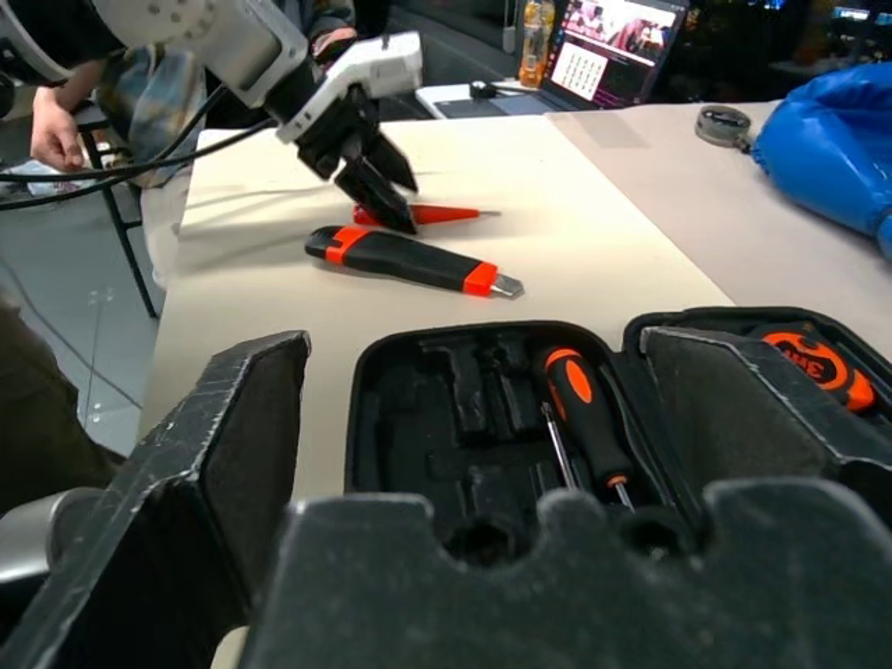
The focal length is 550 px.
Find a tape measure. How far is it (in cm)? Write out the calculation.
Location: (722, 126)
Opposite edges: (696, 121), (749, 130)
Apparent size = sqrt((749 - 696)^2 + (130 - 121)^2) = 54 px
True size: about 5.5 cm
Depth = focal length * true size / apparent size = 550 * 5.5 / 54 = 56.0 cm
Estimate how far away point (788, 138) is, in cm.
46.6
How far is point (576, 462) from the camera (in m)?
0.254
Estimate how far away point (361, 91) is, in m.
0.365
